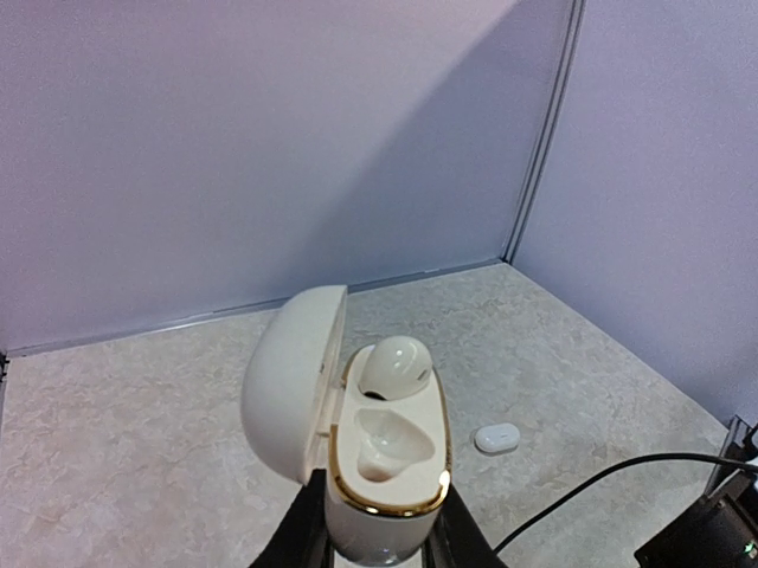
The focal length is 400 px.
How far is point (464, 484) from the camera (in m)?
0.45
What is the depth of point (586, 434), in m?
0.54
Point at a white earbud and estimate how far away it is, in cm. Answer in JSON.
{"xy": [398, 366], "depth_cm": 8.3}
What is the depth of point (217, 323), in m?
0.63
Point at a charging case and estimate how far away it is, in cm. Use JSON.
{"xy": [383, 450], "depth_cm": 6.9}
